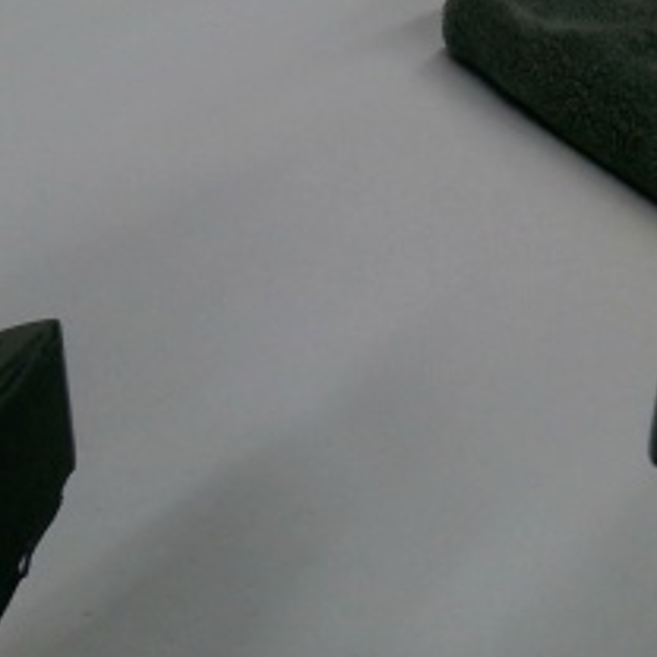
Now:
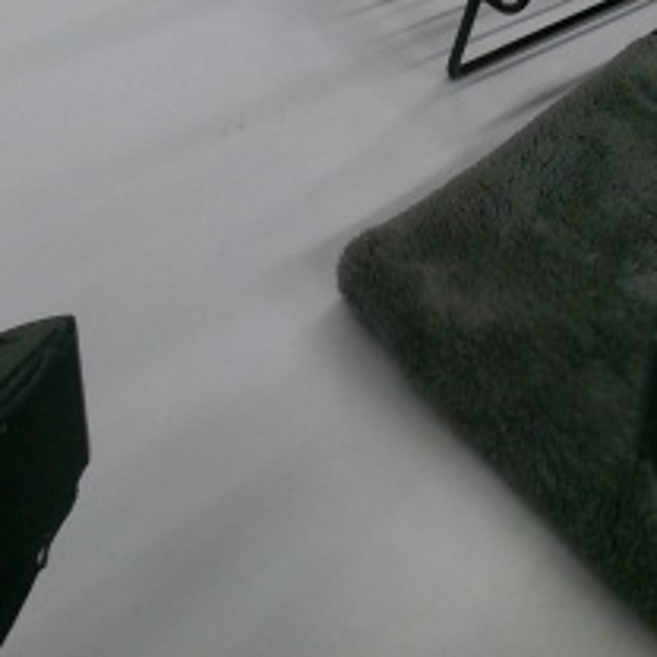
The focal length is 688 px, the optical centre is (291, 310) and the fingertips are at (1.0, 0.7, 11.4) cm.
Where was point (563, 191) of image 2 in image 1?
out of view
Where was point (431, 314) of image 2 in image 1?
[522, 21]
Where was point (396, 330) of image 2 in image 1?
[499, 39]
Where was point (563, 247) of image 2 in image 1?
out of view
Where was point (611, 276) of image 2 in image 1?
[654, 11]
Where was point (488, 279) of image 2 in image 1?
[559, 12]
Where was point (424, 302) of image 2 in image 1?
[515, 21]
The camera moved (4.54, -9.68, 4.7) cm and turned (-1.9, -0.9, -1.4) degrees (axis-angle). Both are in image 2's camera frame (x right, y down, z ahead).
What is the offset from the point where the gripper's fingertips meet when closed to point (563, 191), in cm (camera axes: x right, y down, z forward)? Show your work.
Same point in image 1: out of view, so can't triangulate
Depth by eye ≈ 19.3 cm
Right of the camera = (x - centre x) · depth / focal length = (563 - 291) · 19.3 / 688 = 7.6 cm
Down from the camera = (y - centre y) · depth / focal length = (191 - 310) · 19.3 / 688 = -3.3 cm
Offset = (right, down, depth) - fingertips = (7.6, -3.3, 19.3) - (1.0, 0.7, 11.4) = (6.6, -4.0, 7.9) cm
Between the fingers? no
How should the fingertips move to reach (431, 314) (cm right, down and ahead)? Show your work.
Same point in image 1: (522, 21)
Lens distortion: small
With the camera's turn undone = (522, 21) rotated by (1.9, 0.9, 1.4) degrees = (545, -2)
Parallax in y = -2 - 314 = -316 px
Pixels from centre = -2 - 310 = -312 px
Depth = (focal length · move down - pixels from centre · move ahead) / parallax = (688 · (-9.68) - (-312) · 4.7) / (-316) = (-6659.84 - (-1466.4)) / (-316) = -5193.44 / (-316) = 16.4 cm
Right of the camera = (x - centre x) · depth / focal length = (431 - 291) · 16.4 / 688 = 3.3 cm
Down from the camera = (y - centre y) · depth / focal length = (314 - 310) · 16.4 / 688 = 0.1 cm
Offset = (right, down, depth) - fingertips = (3.3, 0.1, 16.4) - (1.0, 0.7, 11.4) = (2.3, -0.6, 5.0) cm
Between the fingers? no
